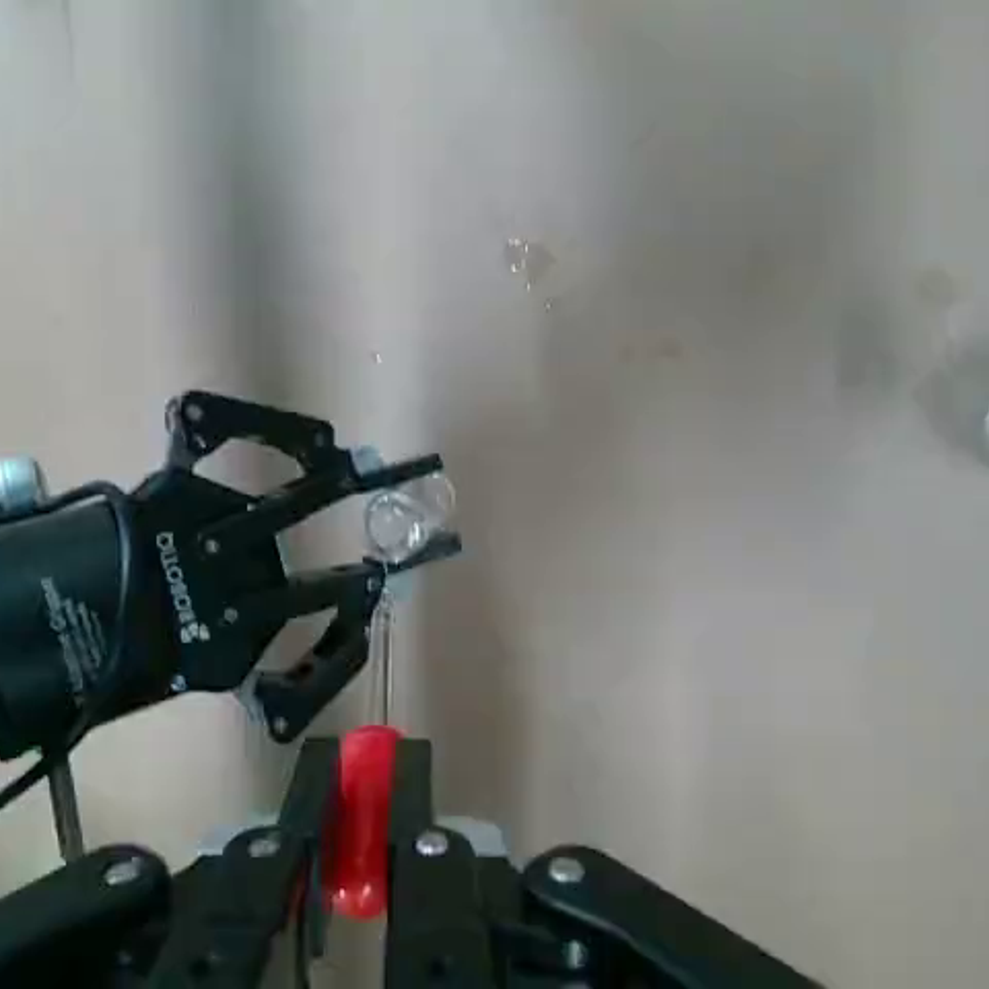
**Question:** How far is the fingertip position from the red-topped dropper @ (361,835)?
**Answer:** 2.3 cm.

